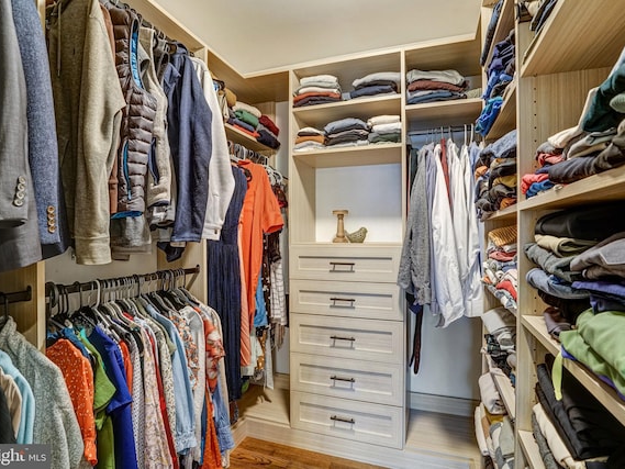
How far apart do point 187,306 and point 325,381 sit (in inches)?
36.1

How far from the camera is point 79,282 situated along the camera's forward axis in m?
1.23

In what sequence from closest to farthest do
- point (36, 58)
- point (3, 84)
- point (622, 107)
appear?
point (622, 107) → point (3, 84) → point (36, 58)

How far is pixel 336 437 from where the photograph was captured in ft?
5.91

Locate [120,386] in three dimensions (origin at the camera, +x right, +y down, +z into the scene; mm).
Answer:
(-556, 440, 963)

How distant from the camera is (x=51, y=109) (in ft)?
2.57

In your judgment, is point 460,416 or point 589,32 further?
point 460,416

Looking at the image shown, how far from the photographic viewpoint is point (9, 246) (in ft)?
2.24

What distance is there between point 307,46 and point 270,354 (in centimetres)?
193

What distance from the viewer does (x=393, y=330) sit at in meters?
1.70

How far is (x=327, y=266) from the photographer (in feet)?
6.03

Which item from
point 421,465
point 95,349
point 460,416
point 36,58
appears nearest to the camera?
point 36,58

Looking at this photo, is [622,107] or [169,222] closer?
[622,107]

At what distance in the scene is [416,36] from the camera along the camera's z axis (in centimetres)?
188

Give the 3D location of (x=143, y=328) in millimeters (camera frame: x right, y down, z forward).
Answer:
(-580, 325, 1138)

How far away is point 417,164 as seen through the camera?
174 centimetres

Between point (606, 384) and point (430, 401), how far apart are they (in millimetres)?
1804

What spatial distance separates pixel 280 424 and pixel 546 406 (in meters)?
1.58

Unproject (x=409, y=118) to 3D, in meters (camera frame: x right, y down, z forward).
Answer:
(0.56, -0.67, 1.83)

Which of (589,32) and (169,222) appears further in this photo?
(169,222)

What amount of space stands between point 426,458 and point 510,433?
803mm

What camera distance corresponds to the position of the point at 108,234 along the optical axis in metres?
0.90

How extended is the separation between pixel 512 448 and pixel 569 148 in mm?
911
